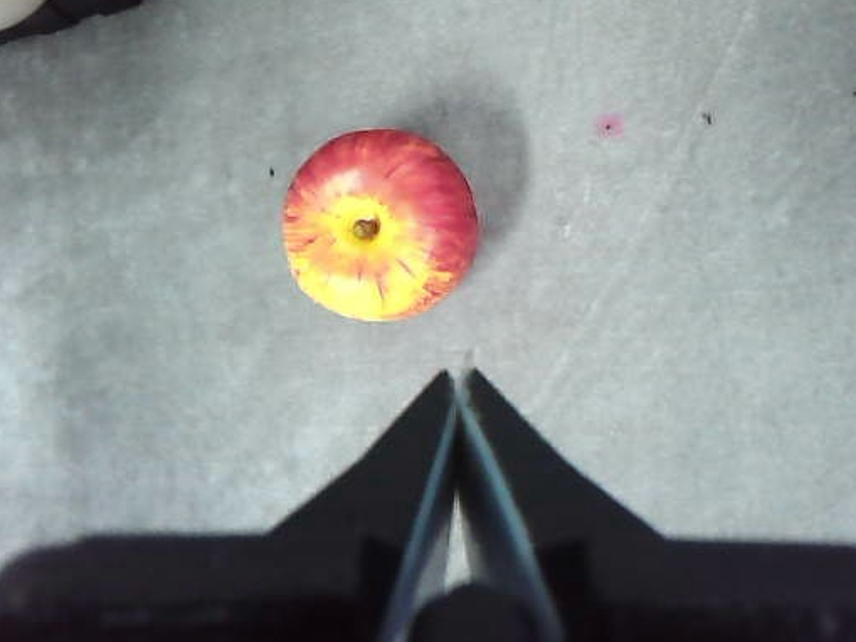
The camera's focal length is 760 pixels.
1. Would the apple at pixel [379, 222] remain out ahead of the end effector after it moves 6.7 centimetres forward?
Yes.
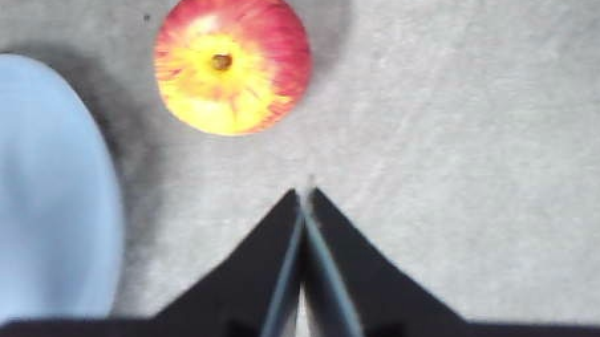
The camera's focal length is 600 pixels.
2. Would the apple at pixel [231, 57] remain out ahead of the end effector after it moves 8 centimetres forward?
Yes.
